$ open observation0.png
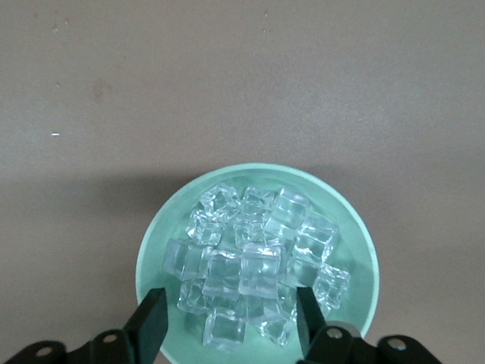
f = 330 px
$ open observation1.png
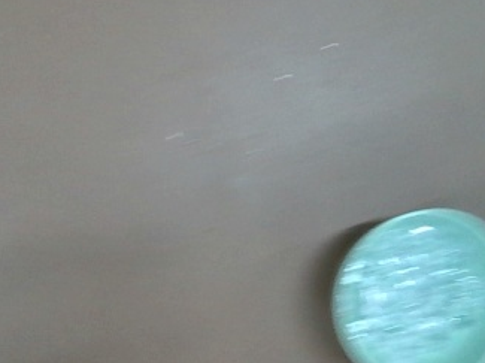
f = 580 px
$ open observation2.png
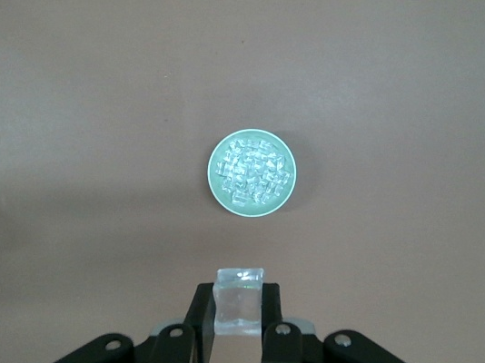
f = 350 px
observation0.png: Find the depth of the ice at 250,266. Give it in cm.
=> 21.0 cm
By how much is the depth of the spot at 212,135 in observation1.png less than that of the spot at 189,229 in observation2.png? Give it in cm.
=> 13.8 cm
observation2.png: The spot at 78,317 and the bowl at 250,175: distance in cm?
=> 40.3 cm
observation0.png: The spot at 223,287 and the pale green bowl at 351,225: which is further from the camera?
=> the spot at 223,287
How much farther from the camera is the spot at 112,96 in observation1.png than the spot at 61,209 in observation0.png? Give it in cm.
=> 22.0 cm
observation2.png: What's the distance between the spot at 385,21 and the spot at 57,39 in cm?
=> 52.9 cm
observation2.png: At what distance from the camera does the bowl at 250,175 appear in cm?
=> 56.4 cm
